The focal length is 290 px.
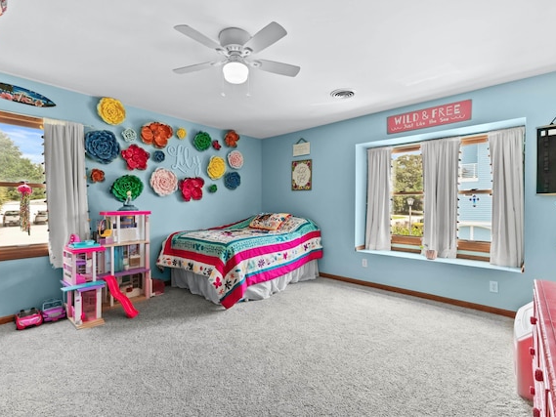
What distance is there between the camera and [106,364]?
208cm

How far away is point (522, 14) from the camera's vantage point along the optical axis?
1.94 metres

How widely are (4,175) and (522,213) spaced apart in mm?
5214

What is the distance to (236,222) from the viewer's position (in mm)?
5011

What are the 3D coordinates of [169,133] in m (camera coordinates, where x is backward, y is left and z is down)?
(-3.97, 1.49, -1.03)

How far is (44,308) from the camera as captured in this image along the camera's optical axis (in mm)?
2862

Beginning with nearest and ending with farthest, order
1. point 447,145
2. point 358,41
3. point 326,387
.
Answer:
point 326,387, point 358,41, point 447,145

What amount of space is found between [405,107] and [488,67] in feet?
3.47

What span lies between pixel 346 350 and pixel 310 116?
9.81 ft

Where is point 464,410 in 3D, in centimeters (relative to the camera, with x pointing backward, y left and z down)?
(-170, -106, 115)

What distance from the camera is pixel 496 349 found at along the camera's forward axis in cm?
238

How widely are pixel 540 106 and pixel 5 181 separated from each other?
205 inches

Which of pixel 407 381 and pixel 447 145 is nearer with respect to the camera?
pixel 407 381

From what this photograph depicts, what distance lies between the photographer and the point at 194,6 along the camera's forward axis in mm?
1838

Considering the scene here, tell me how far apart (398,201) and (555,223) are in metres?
1.69

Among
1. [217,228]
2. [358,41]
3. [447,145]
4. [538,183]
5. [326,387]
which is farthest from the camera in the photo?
[217,228]

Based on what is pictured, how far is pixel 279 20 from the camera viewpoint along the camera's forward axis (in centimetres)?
199

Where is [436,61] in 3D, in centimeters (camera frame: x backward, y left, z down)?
(-255, -136, -127)

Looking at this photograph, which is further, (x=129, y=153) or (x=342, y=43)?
(x=129, y=153)

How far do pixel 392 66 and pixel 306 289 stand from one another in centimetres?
277

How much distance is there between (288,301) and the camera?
3475mm

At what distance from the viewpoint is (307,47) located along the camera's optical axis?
2329 millimetres

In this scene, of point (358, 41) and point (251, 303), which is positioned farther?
point (251, 303)
